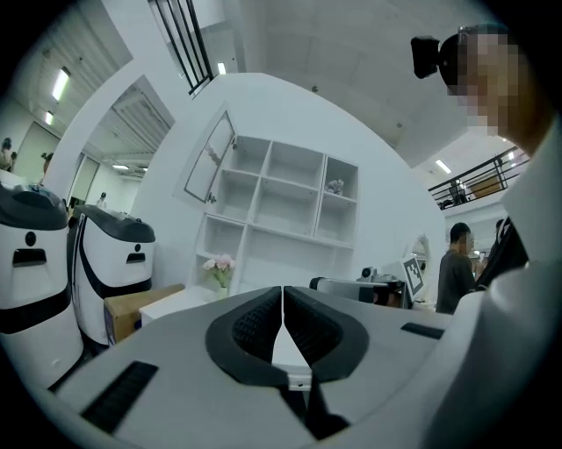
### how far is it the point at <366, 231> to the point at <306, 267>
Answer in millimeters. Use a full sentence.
The point at <366, 231> and the point at <306, 267> are 666 millimeters apart.

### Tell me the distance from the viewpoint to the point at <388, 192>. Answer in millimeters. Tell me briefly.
The point at <388, 192> sits 1199 millimeters from the camera.

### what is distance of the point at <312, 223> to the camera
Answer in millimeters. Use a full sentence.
The photo places the point at <312, 223> at a depth of 855 millimeters.

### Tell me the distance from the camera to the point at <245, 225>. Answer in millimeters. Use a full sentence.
Seen from the camera, the point at <245, 225> lies at a depth of 801 millimeters.

